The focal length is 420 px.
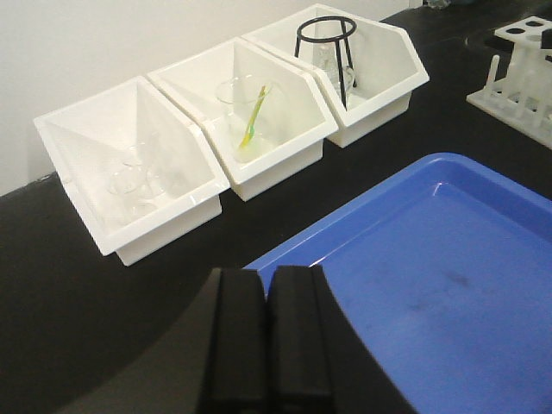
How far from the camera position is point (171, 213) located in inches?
18.08

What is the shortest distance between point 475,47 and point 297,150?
444 mm

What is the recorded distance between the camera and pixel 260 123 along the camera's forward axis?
62.2 centimetres

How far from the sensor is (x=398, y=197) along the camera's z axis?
0.482 m

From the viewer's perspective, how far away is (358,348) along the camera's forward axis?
0.086 metres

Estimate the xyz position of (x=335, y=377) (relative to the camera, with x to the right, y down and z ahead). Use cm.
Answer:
(1.2, 3.3, 7.7)

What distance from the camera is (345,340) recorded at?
89mm

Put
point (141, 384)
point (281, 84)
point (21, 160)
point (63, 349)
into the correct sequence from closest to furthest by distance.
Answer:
point (141, 384)
point (63, 349)
point (281, 84)
point (21, 160)

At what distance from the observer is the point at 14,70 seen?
22.12 inches

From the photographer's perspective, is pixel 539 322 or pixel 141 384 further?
pixel 539 322

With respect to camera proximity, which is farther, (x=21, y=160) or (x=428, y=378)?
(x=21, y=160)

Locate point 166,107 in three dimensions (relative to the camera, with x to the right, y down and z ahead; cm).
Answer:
(-12.2, -10.4, 52.5)

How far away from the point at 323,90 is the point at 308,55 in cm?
10.2

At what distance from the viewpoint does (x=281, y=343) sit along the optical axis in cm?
8.7

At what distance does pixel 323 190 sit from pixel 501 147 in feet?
0.761

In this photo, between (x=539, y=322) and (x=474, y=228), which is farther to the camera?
(x=474, y=228)

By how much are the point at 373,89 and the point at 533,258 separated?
34.7 centimetres

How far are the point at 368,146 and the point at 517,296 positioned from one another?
26.5 centimetres

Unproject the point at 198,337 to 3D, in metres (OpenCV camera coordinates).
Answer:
(-0.013, 0.029, 0.084)

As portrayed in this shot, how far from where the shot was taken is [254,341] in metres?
0.090

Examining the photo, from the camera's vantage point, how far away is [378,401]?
0.071 metres

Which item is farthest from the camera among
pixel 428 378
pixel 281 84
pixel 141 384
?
pixel 281 84

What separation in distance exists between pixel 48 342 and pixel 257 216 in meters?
0.257
